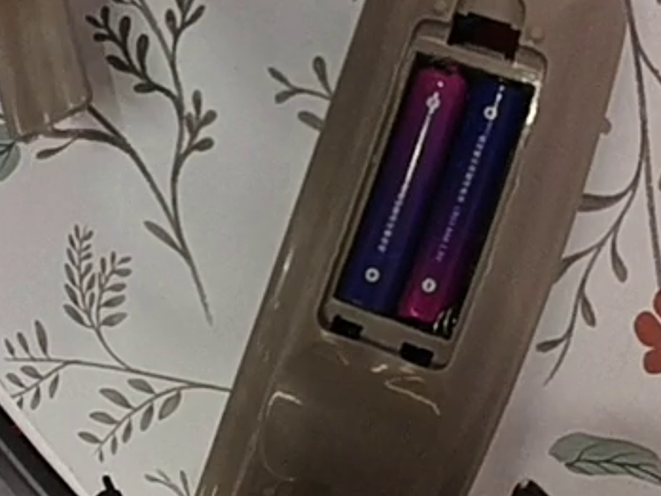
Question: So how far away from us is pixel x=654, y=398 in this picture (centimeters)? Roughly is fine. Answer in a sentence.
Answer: Relative to the camera, pixel x=654, y=398 sits at a depth of 12 centimeters.

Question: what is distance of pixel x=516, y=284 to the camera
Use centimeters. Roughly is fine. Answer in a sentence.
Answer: Pixel x=516, y=284 lies at roughly 11 centimeters from the camera.

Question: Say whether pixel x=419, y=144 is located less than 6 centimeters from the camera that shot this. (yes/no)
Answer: no

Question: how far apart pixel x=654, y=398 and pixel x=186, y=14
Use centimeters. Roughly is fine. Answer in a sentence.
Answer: The real-world distance between pixel x=654, y=398 and pixel x=186, y=14 is approximately 13 centimeters.

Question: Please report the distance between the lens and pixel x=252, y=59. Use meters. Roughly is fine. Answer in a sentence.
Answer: Pixel x=252, y=59 appears at a camera distance of 0.14 meters.

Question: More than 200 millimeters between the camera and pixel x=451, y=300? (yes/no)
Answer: no

